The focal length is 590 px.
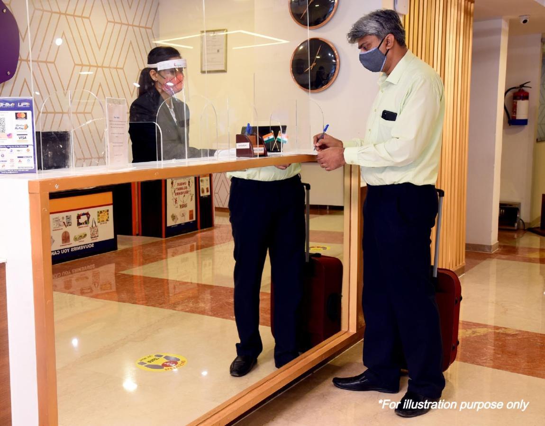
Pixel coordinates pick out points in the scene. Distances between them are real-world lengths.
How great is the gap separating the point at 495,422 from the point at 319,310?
1.03 m

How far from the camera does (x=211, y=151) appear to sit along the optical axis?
2.72 m

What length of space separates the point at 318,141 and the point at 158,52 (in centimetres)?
88

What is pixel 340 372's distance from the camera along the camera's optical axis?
10.5 ft

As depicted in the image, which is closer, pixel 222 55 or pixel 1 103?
pixel 1 103

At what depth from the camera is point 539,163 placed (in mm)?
8336

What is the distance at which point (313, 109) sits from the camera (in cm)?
422

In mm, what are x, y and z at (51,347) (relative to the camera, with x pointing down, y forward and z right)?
(369, 1630, -608)

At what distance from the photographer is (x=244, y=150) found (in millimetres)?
2621

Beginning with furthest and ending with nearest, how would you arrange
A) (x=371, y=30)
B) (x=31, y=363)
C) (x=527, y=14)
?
(x=527, y=14) → (x=371, y=30) → (x=31, y=363)

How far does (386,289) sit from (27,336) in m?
1.76

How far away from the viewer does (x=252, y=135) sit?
2.74 meters

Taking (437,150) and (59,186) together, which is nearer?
(59,186)

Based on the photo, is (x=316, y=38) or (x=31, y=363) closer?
(x=31, y=363)

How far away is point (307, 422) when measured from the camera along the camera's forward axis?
8.58 feet

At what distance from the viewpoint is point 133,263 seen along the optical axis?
18.0ft

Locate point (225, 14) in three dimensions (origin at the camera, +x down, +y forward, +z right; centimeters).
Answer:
(-98, 293, -23)

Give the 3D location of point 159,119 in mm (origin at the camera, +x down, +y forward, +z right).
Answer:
(-375, 2389, -455)

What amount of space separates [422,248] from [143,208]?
13.1ft

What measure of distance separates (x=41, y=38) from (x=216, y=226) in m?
2.47

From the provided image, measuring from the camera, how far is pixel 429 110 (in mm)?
2580

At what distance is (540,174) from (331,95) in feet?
17.7

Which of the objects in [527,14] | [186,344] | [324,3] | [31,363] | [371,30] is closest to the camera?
[31,363]
